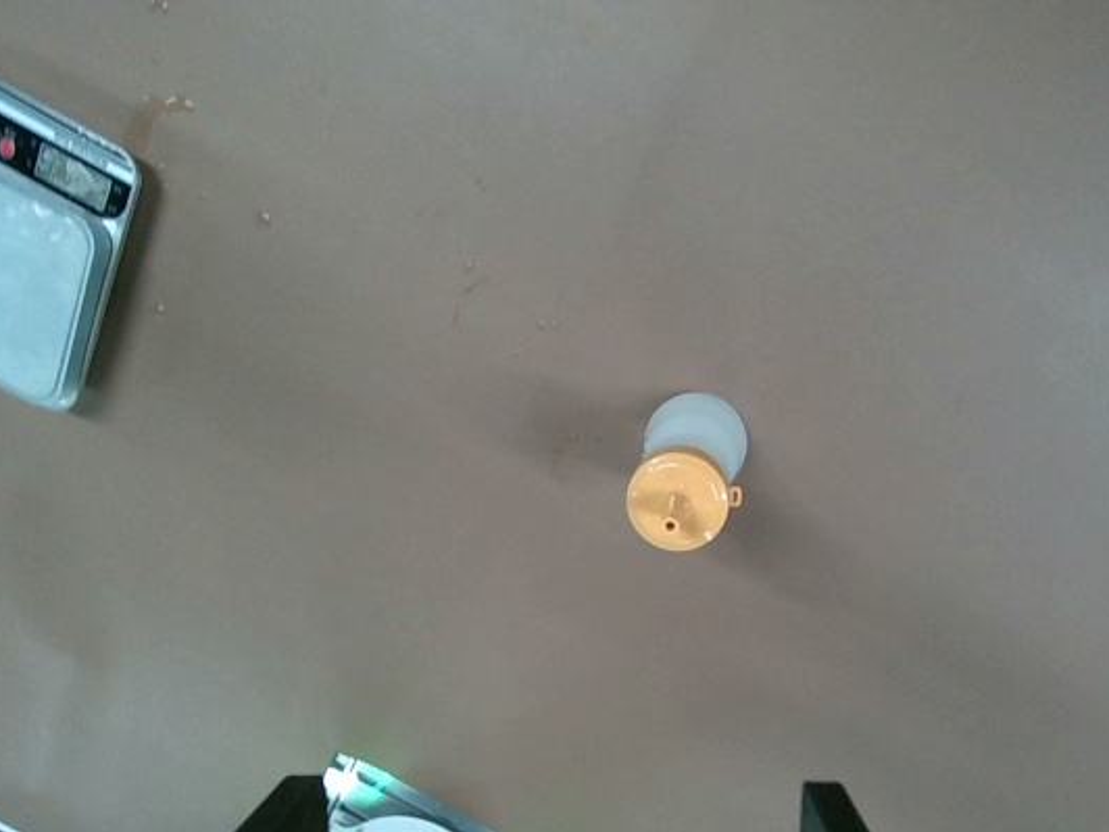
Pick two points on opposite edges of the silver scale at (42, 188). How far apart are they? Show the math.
Actual size ≈ 20.5 cm
Edge pixels: (45, 107), (45, 405)
Size in pixels = 405 - 107 = 298 px
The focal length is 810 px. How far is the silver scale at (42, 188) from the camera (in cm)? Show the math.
Distance from the camera = focal length · actual size / size in pixels = 810 · 20.5 / 298 = 55.7 cm
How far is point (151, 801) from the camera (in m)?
0.73
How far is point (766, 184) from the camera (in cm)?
51.1
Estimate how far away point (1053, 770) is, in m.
0.59
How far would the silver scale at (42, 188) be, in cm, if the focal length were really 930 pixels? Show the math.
Distance from the camera = focal length · actual size / size in pixels = 930 · 20.5 / 298 = 64.0 cm
